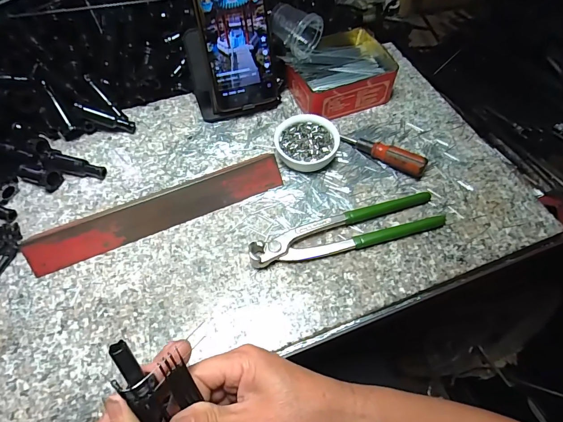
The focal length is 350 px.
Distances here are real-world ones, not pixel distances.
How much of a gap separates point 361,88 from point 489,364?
2.226 ft

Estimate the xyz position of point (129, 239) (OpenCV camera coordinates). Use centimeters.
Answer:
(-15.5, 2.9, 35.7)

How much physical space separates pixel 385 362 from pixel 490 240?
0.648 metres

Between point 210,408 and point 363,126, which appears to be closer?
point 210,408

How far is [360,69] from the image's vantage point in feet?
1.535

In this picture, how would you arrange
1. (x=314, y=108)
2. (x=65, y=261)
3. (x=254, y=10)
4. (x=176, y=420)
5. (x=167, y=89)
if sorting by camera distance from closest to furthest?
(x=176, y=420) < (x=65, y=261) < (x=254, y=10) < (x=314, y=108) < (x=167, y=89)

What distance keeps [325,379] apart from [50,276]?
278 mm

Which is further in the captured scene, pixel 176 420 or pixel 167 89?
pixel 167 89

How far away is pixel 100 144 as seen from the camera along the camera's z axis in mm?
433

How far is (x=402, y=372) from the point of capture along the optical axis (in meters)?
0.872

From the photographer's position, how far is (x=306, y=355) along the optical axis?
95.5 centimetres

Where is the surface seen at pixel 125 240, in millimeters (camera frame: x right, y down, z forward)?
(-158, 30, 356)

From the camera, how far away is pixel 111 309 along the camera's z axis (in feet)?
1.058

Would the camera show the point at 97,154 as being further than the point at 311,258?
Yes

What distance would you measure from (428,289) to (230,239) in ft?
0.654

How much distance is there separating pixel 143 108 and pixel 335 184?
274 millimetres

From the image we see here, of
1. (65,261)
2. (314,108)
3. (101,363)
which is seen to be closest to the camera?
(101,363)

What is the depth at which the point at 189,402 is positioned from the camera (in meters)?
0.223

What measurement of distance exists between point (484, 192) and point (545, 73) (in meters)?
0.191

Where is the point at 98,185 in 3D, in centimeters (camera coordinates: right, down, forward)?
(-20.8, -2.9, 39.9)

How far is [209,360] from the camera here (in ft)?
0.793

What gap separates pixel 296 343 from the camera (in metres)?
0.306

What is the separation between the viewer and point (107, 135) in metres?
0.440
